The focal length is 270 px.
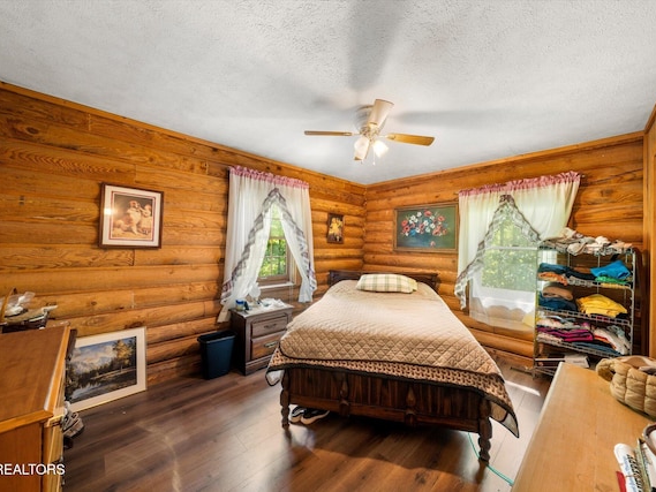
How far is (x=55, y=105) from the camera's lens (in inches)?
85.8

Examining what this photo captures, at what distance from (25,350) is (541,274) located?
392 centimetres

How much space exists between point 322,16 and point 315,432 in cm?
268

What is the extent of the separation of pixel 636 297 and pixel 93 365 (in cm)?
497

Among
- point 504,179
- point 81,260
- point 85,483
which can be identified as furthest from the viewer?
point 504,179

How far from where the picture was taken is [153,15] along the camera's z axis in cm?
135

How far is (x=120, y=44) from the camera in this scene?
1550 mm

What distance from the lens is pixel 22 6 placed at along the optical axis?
1316 millimetres

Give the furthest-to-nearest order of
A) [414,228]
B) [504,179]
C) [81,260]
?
[414,228]
[504,179]
[81,260]

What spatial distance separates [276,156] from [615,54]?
9.70 ft

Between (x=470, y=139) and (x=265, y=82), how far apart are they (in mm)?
2125

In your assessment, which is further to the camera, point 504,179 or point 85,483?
point 504,179

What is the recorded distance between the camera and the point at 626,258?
2.48 meters

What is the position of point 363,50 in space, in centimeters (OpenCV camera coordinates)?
(21, -111, 151)

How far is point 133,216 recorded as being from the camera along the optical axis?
252 centimetres

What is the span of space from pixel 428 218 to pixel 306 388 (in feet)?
9.80

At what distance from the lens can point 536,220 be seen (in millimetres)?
3039

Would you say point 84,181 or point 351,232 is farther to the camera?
point 351,232

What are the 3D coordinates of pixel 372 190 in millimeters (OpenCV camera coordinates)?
(807, -984, 4736)

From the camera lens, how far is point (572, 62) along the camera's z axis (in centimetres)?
159

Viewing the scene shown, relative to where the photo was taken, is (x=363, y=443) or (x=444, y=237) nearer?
(x=363, y=443)

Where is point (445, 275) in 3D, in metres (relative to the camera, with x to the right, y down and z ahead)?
(1.71, 0.43, 3.84)

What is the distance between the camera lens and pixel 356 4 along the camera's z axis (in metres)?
1.24
